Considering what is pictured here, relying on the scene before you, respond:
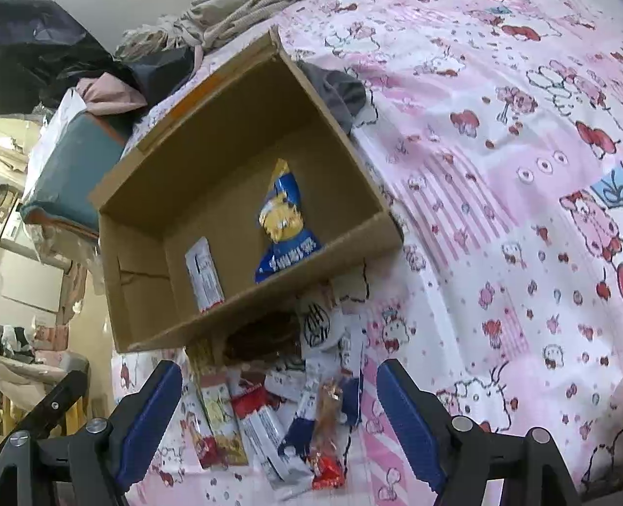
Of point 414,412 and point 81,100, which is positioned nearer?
point 414,412

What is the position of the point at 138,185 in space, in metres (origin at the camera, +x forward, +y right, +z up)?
(0.296, -0.193, 0.082)

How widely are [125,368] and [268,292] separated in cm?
33.0

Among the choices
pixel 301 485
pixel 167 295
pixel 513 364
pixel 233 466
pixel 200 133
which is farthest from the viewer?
pixel 167 295

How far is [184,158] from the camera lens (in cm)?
29.4

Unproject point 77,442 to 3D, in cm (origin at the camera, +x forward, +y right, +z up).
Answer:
(5.0, -6.1, -4.9)

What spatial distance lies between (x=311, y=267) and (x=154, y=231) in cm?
27.8

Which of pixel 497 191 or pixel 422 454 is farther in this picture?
pixel 497 191

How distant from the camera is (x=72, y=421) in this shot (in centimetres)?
99.7

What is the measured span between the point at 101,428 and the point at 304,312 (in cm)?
20.9

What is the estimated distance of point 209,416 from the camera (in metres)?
0.248

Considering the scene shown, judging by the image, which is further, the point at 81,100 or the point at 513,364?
the point at 81,100

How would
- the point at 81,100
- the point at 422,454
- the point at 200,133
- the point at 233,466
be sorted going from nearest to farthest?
the point at 422,454, the point at 233,466, the point at 200,133, the point at 81,100

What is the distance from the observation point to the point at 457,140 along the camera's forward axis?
0.245 metres

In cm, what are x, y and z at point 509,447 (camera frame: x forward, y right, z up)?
(5.8, 5.9, -5.2)

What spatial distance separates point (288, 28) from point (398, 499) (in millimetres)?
797

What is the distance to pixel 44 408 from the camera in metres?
0.112

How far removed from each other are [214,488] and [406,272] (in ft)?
0.909

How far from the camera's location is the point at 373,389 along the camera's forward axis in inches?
8.27

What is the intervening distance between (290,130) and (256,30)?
0.616 metres

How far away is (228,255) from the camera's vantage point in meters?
0.323

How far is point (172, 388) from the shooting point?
0.090 metres

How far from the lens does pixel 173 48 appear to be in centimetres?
84.8
